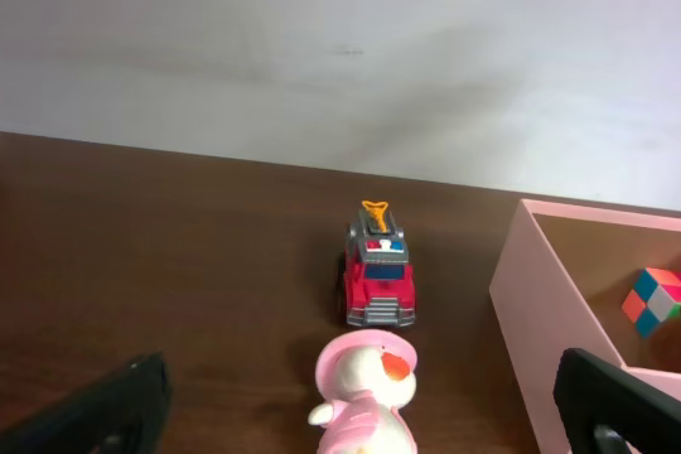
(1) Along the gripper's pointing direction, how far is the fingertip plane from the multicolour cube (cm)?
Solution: Roughly 21.9 cm
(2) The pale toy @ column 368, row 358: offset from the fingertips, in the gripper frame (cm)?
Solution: Right: 0.3 cm, down: 11.0 cm, forward: 12.0 cm
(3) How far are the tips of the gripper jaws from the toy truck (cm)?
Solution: Roughly 22.3 cm
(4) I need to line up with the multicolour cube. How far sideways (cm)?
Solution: Right: 26.1 cm
